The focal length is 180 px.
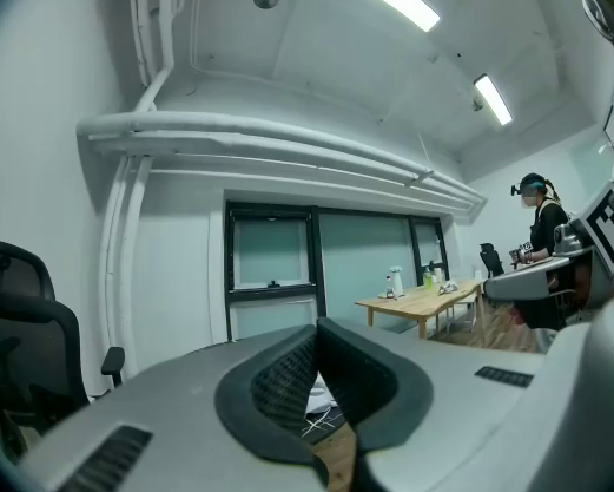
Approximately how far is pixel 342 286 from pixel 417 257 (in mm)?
1362

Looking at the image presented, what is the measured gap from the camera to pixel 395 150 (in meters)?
2.114

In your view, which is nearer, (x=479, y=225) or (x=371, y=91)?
(x=371, y=91)

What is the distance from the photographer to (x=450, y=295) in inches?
46.60

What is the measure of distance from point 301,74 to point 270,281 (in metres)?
2.324

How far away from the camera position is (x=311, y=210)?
1876mm

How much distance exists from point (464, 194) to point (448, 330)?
2.235 m

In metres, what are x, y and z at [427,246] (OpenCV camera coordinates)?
(2.016, 0.028, 2.636)

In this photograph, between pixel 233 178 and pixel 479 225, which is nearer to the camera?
pixel 233 178

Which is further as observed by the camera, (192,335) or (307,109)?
(307,109)

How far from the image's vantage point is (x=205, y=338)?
1.145 m

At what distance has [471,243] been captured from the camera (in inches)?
108.56

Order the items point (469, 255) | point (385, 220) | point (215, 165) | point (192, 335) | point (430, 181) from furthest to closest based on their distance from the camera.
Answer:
point (469, 255) → point (385, 220) → point (430, 181) → point (215, 165) → point (192, 335)

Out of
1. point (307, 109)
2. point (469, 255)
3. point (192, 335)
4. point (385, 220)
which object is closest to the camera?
point (192, 335)

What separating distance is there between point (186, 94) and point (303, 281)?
217.9 cm

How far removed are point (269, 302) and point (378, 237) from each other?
1569mm

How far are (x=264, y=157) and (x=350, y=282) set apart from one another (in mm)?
1545

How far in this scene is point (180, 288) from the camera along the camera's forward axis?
3.727 feet

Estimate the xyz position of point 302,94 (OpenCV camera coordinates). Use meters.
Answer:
(-0.075, -1.757, 1.670)

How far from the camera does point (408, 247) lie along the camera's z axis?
95.84 inches

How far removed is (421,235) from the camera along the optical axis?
8.538 feet

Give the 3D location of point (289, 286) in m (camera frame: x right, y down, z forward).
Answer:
(-0.175, 0.396, 1.742)

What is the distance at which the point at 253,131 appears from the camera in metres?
0.979
